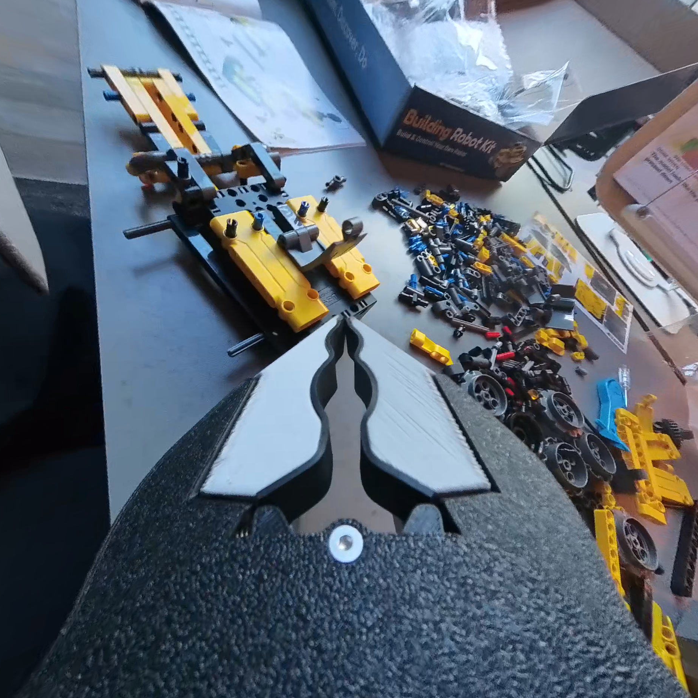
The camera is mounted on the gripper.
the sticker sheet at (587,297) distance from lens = 0.381 m
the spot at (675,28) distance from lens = 0.413 m
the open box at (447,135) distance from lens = 0.322 m
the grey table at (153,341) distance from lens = 0.150 m
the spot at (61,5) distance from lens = 1.181 m
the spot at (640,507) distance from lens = 0.220 m
